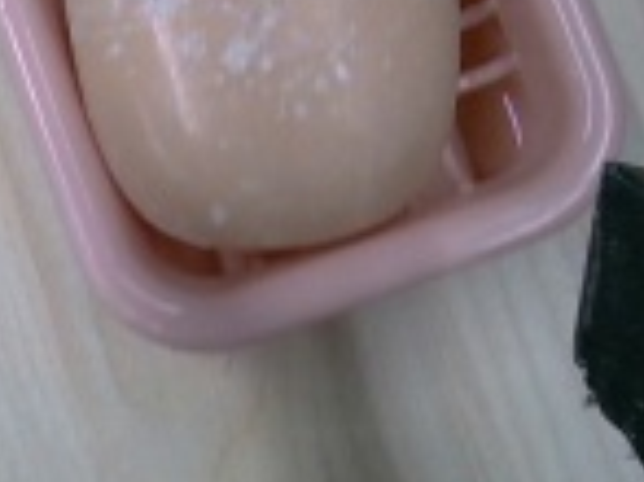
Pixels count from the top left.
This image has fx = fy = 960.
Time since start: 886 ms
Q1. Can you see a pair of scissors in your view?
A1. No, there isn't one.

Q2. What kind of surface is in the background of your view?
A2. A pale, wood-grain surface

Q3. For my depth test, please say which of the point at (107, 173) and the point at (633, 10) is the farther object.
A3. the point at (633, 10)

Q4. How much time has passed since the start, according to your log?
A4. 886 ms have passed since the start.

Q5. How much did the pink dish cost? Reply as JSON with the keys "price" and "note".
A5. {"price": null, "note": "The price can't be told from the photo."}

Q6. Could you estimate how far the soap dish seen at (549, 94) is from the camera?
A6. approx. 15.1 cm

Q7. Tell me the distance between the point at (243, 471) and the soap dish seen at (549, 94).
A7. approx. 8.2 cm

